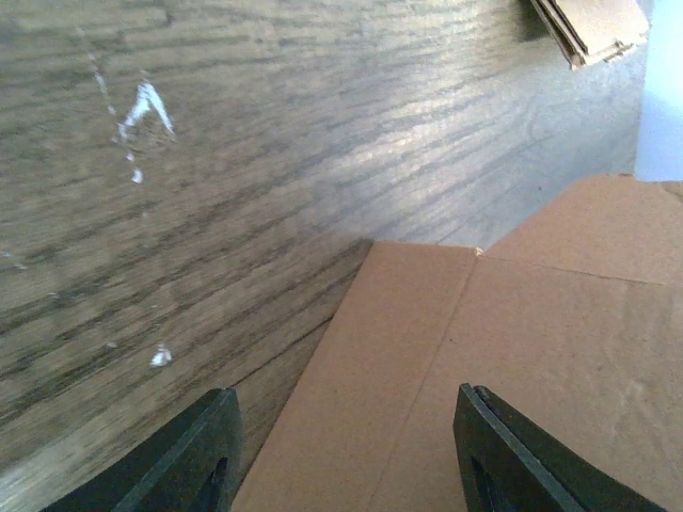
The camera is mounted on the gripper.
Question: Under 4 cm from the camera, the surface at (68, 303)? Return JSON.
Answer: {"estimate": false}

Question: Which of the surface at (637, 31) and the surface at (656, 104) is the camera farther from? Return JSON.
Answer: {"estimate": "surface at (656, 104)"}

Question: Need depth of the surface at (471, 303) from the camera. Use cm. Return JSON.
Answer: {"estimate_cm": 13.2}

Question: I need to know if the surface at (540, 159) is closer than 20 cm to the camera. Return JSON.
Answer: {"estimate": false}

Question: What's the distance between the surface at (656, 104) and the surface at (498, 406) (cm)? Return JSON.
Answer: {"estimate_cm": 64.8}

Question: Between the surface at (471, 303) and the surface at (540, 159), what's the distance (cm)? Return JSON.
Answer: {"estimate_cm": 20.7}

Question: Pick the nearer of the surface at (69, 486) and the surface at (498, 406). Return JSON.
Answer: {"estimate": "surface at (498, 406)"}

